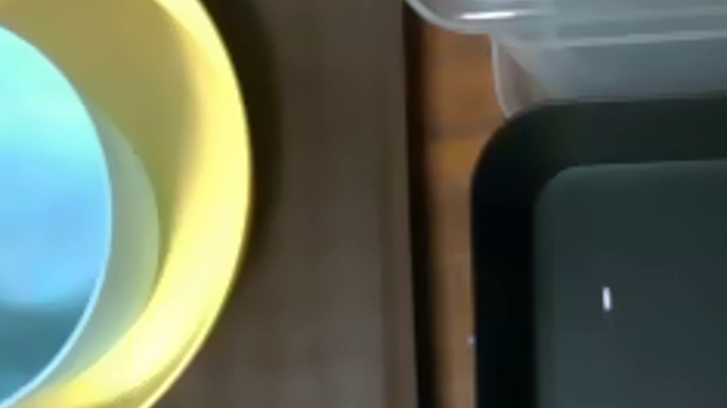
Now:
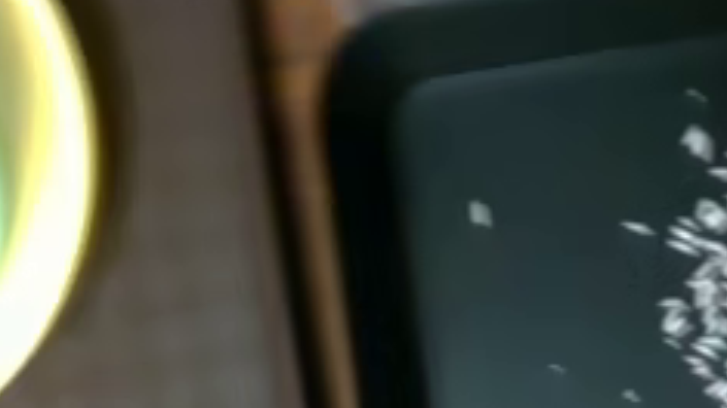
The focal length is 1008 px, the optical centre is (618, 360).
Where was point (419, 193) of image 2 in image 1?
[552, 274]
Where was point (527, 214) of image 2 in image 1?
[654, 305]
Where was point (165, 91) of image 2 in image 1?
[322, 153]
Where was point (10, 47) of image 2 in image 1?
[185, 100]
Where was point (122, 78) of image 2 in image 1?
[283, 138]
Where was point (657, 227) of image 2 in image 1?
out of view
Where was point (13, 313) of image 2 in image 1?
[154, 348]
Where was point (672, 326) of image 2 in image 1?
out of view
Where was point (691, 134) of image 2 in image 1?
out of view
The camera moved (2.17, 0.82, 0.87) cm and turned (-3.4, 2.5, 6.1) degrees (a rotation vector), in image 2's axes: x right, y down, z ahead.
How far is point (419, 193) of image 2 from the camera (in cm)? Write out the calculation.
Same point in image 1: (552, 274)
Lens distortion: small
Corrected for the turn = (552, 274) rotated by (3.4, -2.5, -6.1) degrees = (495, 223)
Disparity in x = 495 − 419 = 76 px
Pixels from centre = 495 − 618 = -123 px
Depth = (focal length × move right − pixels from centre × move ahead) / disparity = (1008 × 2.17 − (-123) × 0.87) / 76 = (2187.36 − (-107.01)) / 76 = 2294.37 / 76 = 30.2 cm
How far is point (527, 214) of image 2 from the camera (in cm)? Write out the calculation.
Same point in image 1: (654, 305)
Lens distortion: small
Corrected for the turn = (654, 305) rotated by (3.4, -2.5, -6.1) degrees = (601, 244)
Disparity in x = 601 − 527 = 74 px
Pixels from centre = 601 − 618 = -17 px
Depth = (focal length × move right − pixels from centre × move ahead) / disparity = (1008 × 2.17 − (-17) × 0.87) / 74 = (2187.36 − (-14.79)) / 74 = 2202.15 / 74 = 29.8 cm
